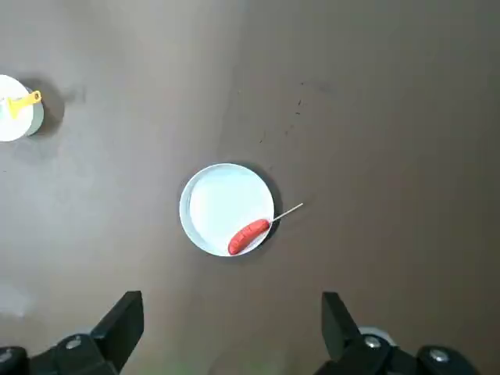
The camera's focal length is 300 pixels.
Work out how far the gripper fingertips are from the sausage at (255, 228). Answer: 420 millimeters.
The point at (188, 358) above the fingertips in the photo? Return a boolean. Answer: False.
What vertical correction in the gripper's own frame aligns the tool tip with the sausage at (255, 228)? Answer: Down by 69 millimeters.
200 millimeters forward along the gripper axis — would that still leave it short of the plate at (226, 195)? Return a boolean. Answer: True
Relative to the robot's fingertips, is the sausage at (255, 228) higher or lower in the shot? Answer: Higher.
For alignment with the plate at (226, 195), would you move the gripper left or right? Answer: Left.
